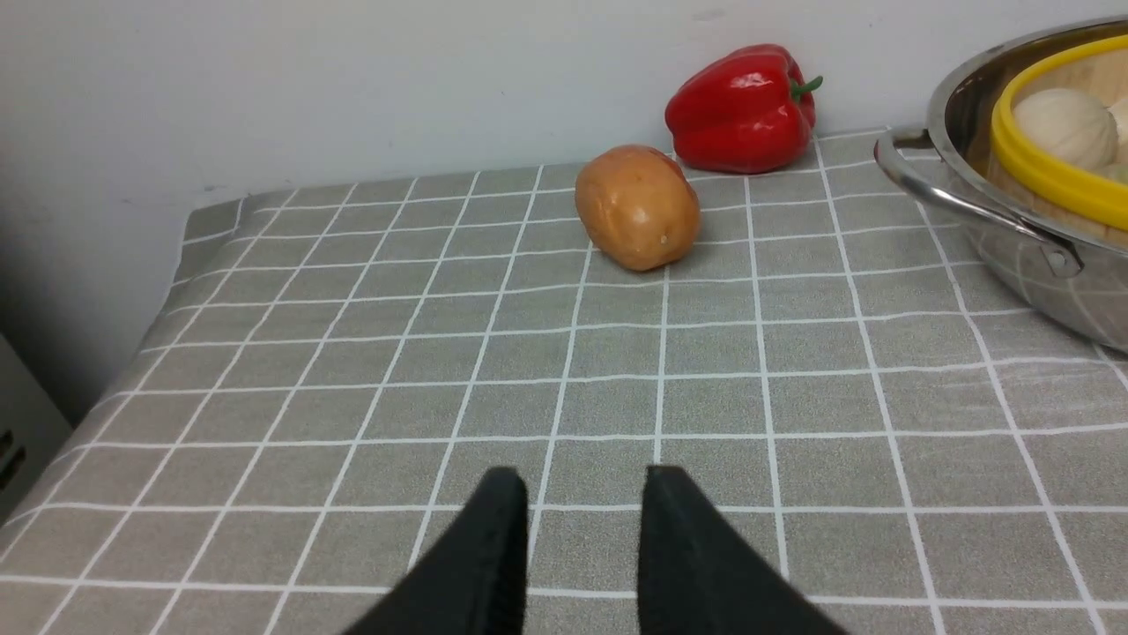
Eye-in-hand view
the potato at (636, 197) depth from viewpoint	41.2 cm
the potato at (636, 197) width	6.0 cm
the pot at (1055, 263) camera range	31.3 cm
